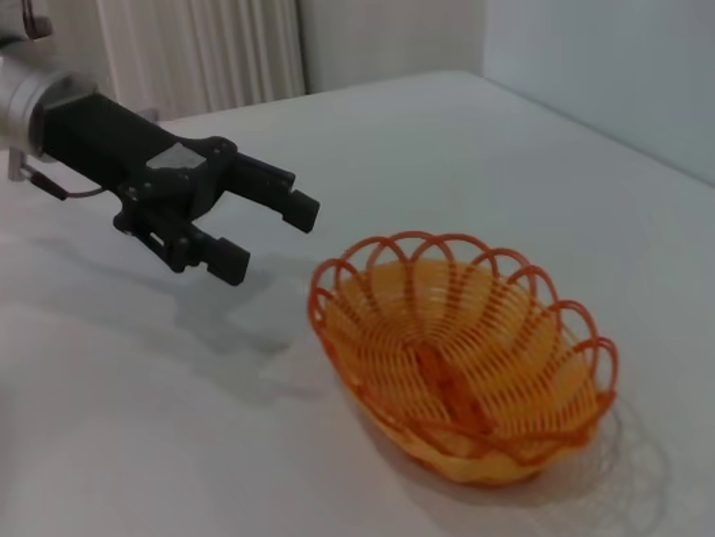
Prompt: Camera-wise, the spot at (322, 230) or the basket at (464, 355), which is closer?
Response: The basket at (464, 355).

